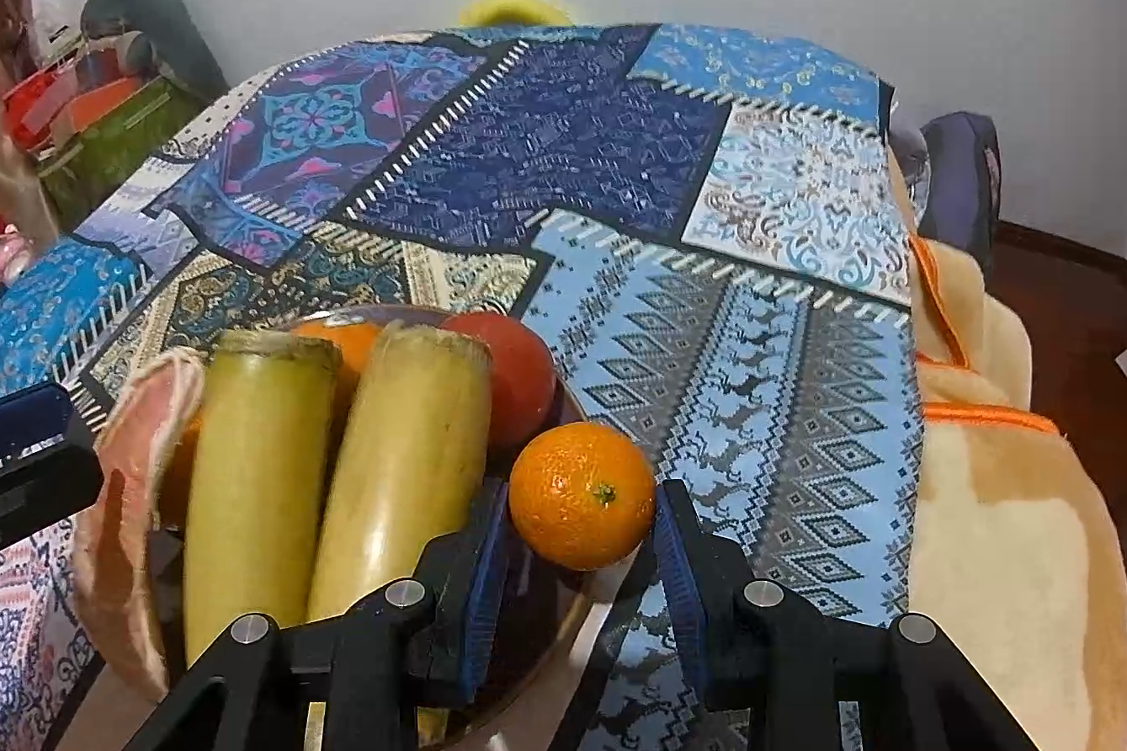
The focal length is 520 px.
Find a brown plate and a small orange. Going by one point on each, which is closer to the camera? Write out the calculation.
Brown plate: at (547, 604), depth ≈ 13.0 cm
Small orange: at (580, 487), depth ≈ 10.2 cm
Compare the depths: 10.2 < 13.0
Closer to the camera: small orange
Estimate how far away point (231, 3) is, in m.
0.90
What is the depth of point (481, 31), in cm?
43.7
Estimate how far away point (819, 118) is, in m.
0.28
